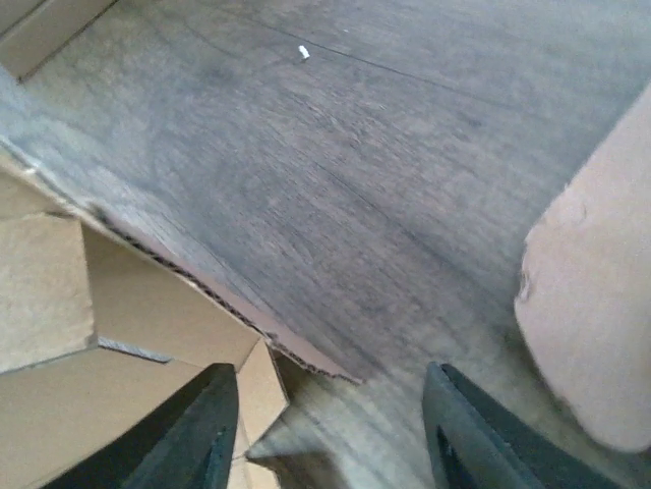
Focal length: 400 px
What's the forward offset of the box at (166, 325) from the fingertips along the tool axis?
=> I'd say 15 millimeters.
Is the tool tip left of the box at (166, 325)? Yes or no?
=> no
